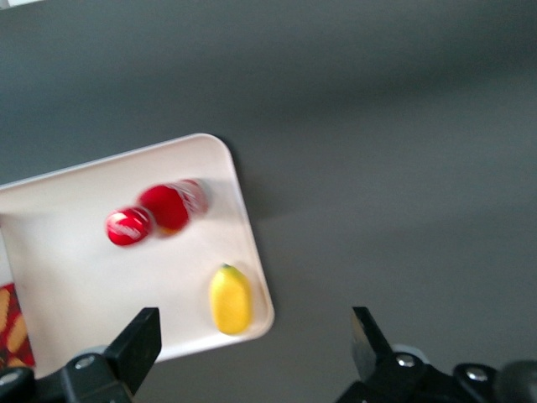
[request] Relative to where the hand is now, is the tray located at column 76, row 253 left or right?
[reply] Left.
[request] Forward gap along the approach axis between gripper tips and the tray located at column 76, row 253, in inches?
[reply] 9.7in.
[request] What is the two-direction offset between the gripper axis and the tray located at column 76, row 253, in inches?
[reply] Left by 9.4in, down by 1.7in.
